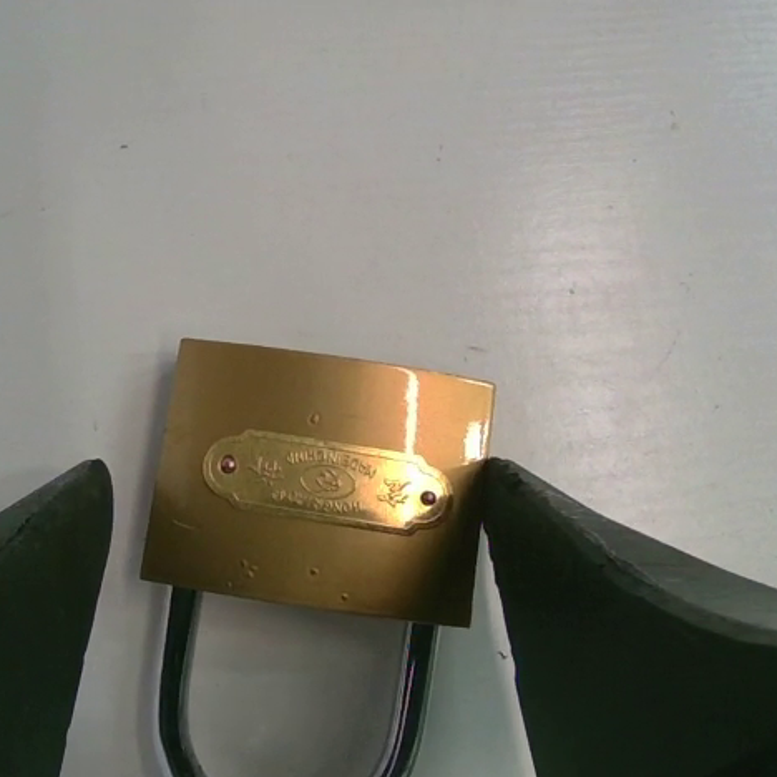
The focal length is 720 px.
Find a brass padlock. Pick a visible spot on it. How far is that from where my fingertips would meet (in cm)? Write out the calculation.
Where the fingertips would meet: pixel (296, 479), depth ≈ 14.9 cm
Brass padlock: pixel (322, 459), depth ≈ 14.3 cm
Forward = object depth - fingertip depth = 14.3 - 14.9 = -0.6 cm
Right of the fingertips ≈ 0.5 cm
Down from the fingertips ≈ -0.5 cm
Straight-line distance = √(forward² + right² + down²) = √((-0.6)² + 0.5² + (-0.5)²) = 0.9 cm
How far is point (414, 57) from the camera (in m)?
0.174
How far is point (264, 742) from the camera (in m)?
0.149
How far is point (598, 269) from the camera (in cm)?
16.5
